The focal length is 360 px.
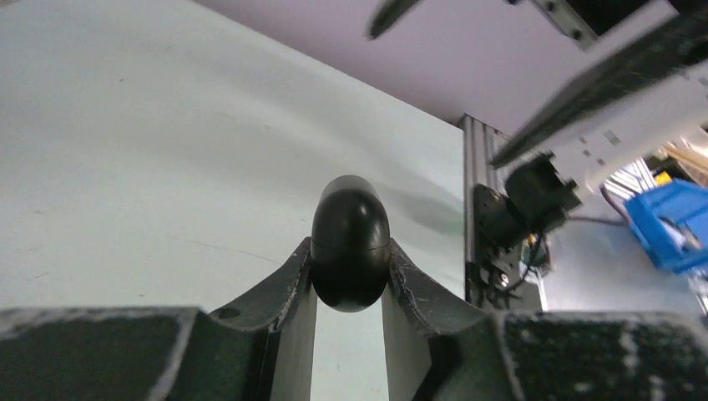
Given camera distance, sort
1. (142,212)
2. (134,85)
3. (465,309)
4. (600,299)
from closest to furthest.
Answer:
(465,309), (142,212), (134,85), (600,299)

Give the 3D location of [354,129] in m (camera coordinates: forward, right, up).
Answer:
(0.594, -0.004, 0.118)

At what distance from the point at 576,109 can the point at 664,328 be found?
0.467 ft

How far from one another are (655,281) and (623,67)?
0.71 meters

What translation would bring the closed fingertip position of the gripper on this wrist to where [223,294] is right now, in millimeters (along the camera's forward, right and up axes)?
(206, -131, -74)

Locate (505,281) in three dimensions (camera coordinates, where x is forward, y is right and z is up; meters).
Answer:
(0.499, 0.208, -0.113)

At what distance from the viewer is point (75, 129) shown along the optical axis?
403 millimetres

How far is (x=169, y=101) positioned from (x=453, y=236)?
439mm

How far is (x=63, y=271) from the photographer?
12.40 inches

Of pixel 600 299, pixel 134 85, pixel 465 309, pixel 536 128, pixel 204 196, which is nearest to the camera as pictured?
pixel 465 309

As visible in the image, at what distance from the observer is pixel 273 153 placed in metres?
0.50

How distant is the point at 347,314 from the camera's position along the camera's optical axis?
394 millimetres

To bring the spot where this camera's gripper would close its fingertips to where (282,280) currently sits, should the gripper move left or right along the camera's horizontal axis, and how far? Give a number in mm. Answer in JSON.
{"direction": "left", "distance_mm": 18}

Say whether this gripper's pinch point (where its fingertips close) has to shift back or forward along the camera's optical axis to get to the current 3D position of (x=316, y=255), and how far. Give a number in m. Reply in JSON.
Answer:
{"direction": "back", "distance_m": 0.041}

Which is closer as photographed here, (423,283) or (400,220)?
(423,283)

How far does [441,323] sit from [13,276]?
1.308ft

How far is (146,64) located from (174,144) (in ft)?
0.52

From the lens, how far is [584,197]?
1.419 ft

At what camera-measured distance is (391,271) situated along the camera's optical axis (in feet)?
0.35

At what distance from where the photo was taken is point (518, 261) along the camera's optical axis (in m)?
0.53

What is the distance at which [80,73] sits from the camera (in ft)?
1.49

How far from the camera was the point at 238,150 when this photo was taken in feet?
1.56

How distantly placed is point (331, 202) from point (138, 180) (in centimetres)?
37.1

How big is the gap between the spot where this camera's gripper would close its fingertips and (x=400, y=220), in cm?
36.6

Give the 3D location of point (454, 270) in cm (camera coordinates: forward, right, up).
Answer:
(49.0, 13.4, -9.5)

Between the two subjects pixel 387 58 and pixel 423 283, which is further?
pixel 387 58

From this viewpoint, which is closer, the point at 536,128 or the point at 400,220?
the point at 536,128
